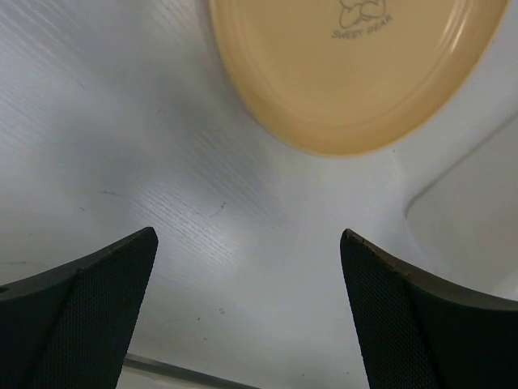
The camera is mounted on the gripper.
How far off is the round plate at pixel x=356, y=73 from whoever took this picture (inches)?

8.6 inches

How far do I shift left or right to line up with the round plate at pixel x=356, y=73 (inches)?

right: 2.9 inches

